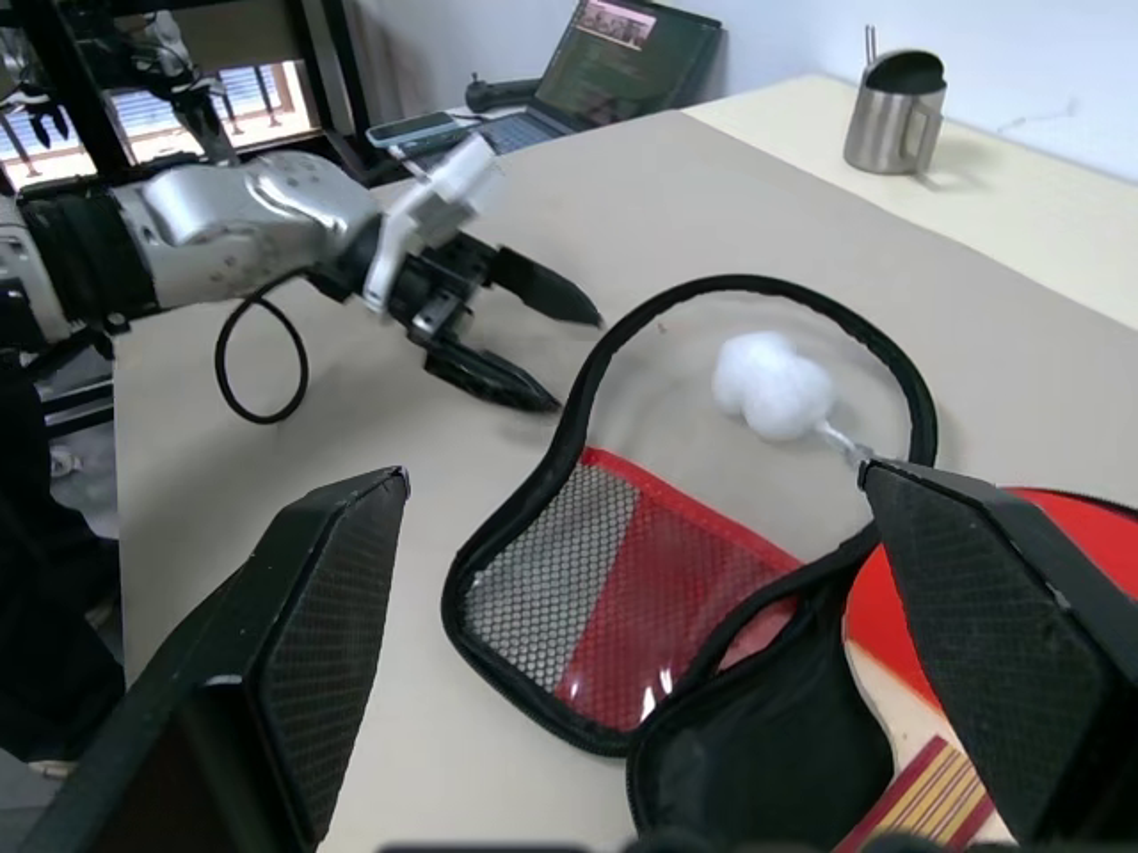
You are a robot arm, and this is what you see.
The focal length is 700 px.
[request] Measure the width of the small white fluffy pom-pom at pixel (772, 386) from the image.
[reply] 4.4 centimetres
[request] The small white fluffy pom-pom at pixel (772, 386) length?
[reply] 6.4 centimetres
